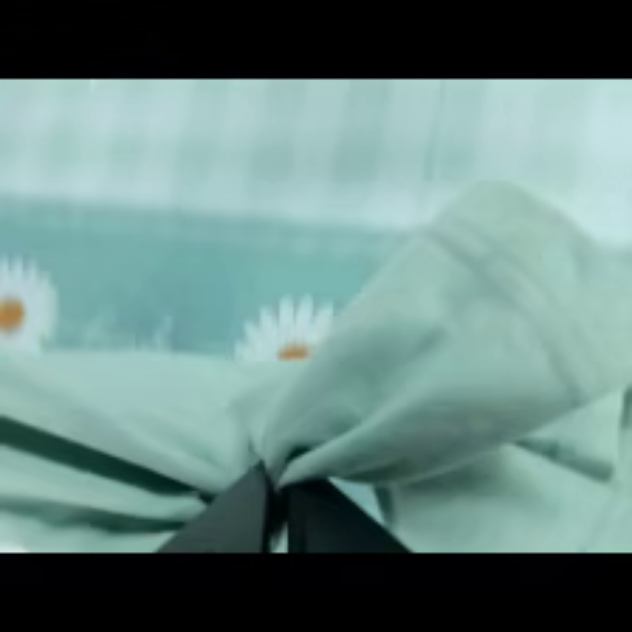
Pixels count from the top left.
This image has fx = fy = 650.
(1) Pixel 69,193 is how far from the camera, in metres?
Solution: 0.619m
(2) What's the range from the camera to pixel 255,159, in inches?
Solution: 22.3in
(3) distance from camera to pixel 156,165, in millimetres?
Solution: 597mm
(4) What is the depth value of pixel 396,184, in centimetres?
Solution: 52.4cm
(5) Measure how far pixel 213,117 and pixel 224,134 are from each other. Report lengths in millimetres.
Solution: 20mm
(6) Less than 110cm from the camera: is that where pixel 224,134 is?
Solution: yes
